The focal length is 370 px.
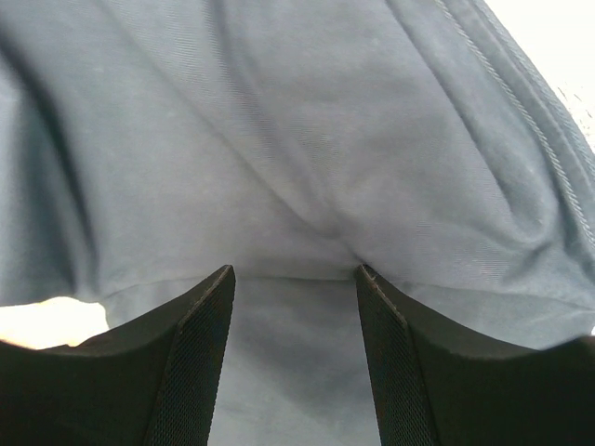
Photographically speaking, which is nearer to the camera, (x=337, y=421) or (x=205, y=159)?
(x=205, y=159)

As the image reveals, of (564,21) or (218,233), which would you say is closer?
(564,21)

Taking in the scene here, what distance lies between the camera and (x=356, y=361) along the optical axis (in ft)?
0.557

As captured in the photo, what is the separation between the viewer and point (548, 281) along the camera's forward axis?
142 millimetres

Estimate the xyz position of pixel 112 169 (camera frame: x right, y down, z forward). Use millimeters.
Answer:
(-81, -25, 159)

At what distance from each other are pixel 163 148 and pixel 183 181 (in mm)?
16

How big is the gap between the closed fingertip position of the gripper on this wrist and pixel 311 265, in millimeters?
12

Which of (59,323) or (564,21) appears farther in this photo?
(59,323)

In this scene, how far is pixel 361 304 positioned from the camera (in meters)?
0.144

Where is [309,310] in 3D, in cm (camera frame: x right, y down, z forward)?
(0.5, 3.8, 16.5)

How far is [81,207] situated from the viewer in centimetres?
16.7

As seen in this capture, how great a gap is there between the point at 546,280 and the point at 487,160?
5.4 cm

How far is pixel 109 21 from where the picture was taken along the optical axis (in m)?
0.139

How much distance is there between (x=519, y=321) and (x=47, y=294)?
198 millimetres

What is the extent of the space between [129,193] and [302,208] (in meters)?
0.078

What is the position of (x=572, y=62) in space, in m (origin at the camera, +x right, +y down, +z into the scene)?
(0.090, -0.054, 0.119)

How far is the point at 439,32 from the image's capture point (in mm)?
123

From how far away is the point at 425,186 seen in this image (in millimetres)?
139

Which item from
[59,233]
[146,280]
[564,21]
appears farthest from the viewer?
[146,280]

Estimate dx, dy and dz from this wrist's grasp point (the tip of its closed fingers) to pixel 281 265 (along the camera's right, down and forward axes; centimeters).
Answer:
(-0.6, -0.2, 1.1)

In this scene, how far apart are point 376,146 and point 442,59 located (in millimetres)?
36

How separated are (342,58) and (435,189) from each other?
0.195 ft

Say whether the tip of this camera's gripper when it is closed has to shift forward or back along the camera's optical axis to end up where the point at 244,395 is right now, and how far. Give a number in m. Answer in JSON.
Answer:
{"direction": "forward", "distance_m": 0.038}

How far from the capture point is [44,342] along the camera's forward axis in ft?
0.655

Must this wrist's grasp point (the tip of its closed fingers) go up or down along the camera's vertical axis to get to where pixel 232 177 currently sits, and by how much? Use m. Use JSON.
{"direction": "up", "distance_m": 0.040}

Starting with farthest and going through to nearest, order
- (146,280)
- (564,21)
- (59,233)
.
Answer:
(146,280), (59,233), (564,21)

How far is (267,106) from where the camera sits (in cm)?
14.0
